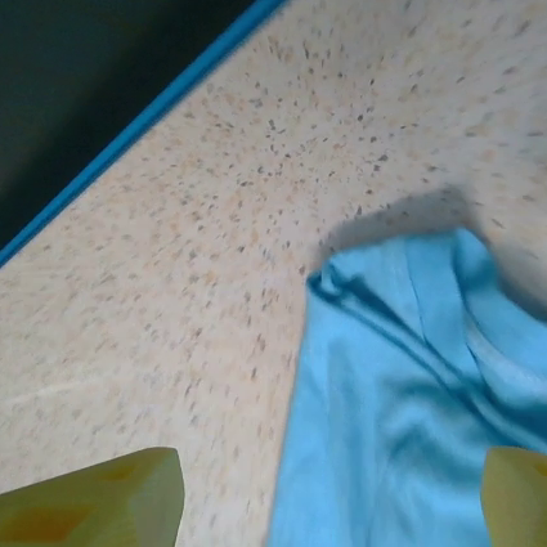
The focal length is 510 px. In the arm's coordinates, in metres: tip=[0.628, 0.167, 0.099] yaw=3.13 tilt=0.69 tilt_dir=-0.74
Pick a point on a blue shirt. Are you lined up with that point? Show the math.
Blue shirt: at (424, 411)
Where the gripper would land if lowered straight down: (466, 386)
Gap right in the image ~ -0.015 m
Gap up in the image ~ -0.010 m
Image right, in the arm's axes = (cos(yaw), sin(yaw)) = (cos(3.13), sin(3.13)) = (-1.000, 0.012)
Image up, in the arm's axes = (-sin(yaw), cos(yaw)) = (-0.012, -1.000)
Move = gap right * image right + gap up * image up = -0.015 * (-1.000, 0.012) + (-0.010) * (-0.012, -1.000) = (0.015, 0.010) m
Goal = tip + move = (0.628, 0.167) + (0.015, 0.010) = (0.643, 0.177) m
Length of the move = sqrt(0.015**2 + 0.010**2) = 0.018 m
Lined up (within 0.02 m)? 0.018 < 0.02, so yes
